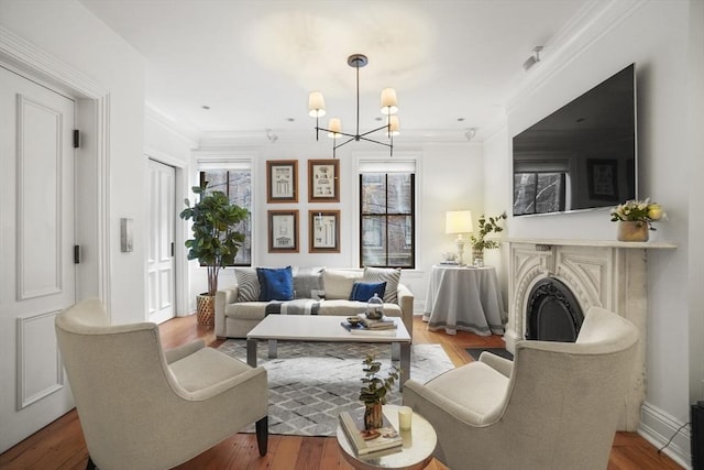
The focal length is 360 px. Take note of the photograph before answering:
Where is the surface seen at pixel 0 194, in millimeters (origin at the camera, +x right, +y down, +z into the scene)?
(-1911, -221, 1968)

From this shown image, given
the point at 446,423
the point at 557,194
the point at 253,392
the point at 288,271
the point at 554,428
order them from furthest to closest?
the point at 288,271, the point at 557,194, the point at 253,392, the point at 446,423, the point at 554,428

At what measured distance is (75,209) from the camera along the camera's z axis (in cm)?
248

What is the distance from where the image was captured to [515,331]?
3.55 meters

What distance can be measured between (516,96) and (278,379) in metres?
3.58

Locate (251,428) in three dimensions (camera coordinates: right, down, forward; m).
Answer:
(-0.63, 1.21, 2.27)

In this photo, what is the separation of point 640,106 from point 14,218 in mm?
3690

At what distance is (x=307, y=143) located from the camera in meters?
5.32

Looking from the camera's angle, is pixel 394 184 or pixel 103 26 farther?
pixel 394 184

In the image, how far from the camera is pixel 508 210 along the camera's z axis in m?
4.09

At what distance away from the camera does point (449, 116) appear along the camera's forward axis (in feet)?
15.0

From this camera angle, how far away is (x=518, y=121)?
376 cm

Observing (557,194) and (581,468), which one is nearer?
(581,468)

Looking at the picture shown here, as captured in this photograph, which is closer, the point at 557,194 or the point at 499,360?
the point at 499,360

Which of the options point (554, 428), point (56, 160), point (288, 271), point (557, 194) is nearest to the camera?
point (554, 428)

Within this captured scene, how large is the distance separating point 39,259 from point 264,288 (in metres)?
2.31

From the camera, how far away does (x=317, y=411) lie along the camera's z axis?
2.46 metres

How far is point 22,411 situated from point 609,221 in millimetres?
3784

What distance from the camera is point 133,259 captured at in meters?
2.90

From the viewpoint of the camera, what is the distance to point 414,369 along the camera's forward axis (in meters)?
3.21

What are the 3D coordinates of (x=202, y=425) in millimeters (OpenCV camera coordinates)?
(-671, 857, 1630)

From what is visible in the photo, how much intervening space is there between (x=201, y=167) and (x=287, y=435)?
435 centimetres

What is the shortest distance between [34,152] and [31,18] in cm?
74
